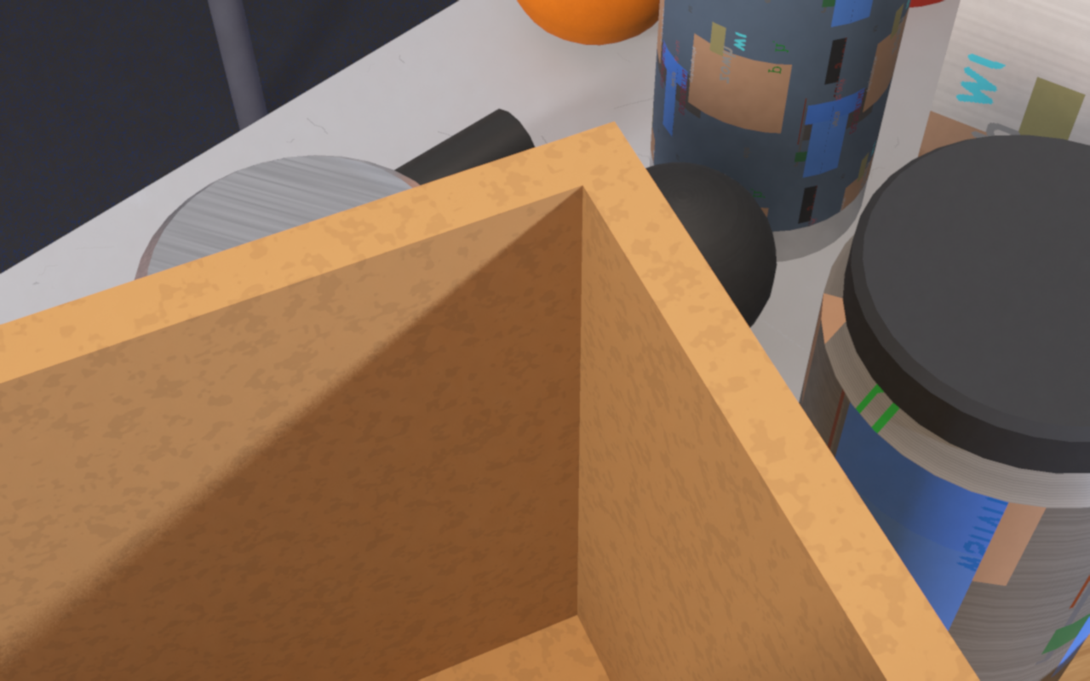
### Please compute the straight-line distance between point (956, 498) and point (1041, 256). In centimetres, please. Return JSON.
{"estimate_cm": 5.0}

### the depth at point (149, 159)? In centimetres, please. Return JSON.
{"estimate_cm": 138.3}

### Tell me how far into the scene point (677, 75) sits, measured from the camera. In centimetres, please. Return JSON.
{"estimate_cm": 42.9}

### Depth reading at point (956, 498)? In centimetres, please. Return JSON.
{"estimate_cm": 29.1}

